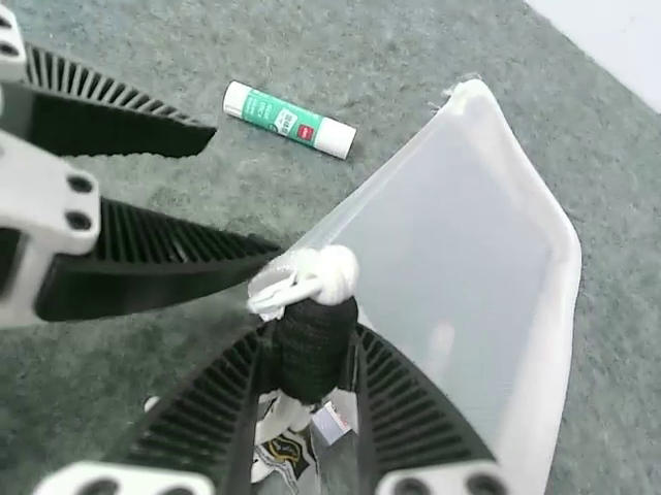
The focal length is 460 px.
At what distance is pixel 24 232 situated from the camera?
9.9 cm

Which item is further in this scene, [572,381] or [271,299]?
[572,381]

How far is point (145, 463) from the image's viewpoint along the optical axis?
0.249 feet

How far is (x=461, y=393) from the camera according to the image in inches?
9.60

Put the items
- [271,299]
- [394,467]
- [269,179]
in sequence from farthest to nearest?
1. [269,179]
2. [271,299]
3. [394,467]

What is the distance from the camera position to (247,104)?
11.67 inches

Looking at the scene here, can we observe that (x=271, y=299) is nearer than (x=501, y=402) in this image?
Yes

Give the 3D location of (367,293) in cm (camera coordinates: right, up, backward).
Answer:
(1.4, -2.4, -24.9)

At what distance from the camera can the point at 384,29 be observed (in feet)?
1.276

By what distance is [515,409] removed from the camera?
0.262 metres

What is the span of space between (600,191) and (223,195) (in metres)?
0.305

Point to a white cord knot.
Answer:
(333, 268)

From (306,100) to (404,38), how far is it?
12.2 cm

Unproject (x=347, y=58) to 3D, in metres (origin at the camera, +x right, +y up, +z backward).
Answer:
(0.006, 0.147, -0.361)

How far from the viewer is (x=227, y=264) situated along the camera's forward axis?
146 millimetres

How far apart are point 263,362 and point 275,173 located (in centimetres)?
19.1

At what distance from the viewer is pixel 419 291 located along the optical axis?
25.9 cm

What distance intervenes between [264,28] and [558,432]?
33.7 cm
